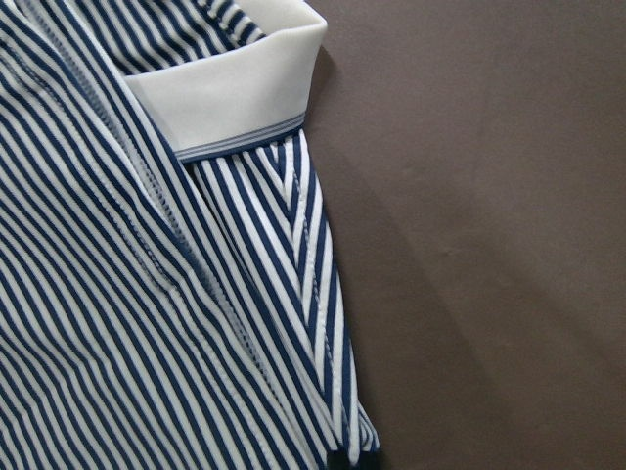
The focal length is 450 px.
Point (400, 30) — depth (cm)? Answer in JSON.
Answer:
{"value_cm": 18.0}
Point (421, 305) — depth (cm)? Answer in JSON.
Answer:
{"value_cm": 17.5}
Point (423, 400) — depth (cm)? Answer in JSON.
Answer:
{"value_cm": 17.3}
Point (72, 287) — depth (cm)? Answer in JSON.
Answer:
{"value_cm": 19.2}
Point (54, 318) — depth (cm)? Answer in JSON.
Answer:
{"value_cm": 19.1}
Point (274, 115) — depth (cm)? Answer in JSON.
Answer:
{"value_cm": 17.9}
